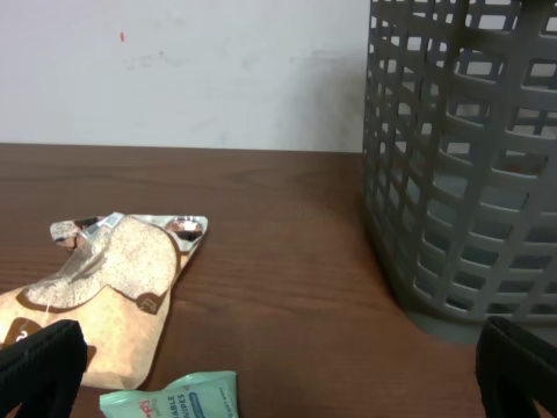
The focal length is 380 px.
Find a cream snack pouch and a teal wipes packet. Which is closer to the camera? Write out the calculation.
Cream snack pouch: at (106, 292), depth: about 30.9 cm
Teal wipes packet: at (199, 396), depth: about 22.6 cm
Comparison: 22.6 < 30.9
Answer: teal wipes packet
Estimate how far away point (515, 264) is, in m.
0.24
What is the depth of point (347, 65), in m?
0.54
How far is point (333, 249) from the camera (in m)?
0.40
